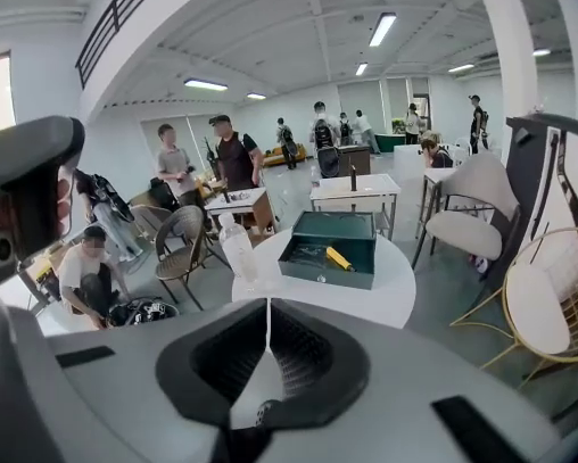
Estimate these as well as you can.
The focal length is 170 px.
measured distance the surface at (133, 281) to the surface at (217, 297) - 1.4 meters
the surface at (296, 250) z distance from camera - 0.5 meters
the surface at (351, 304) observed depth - 0.4 meters
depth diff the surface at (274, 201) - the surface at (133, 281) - 1.9 meters
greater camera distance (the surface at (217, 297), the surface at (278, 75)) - the surface at (278, 75)
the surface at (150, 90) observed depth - 2.0 meters
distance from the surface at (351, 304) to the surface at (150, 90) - 4.3 meters
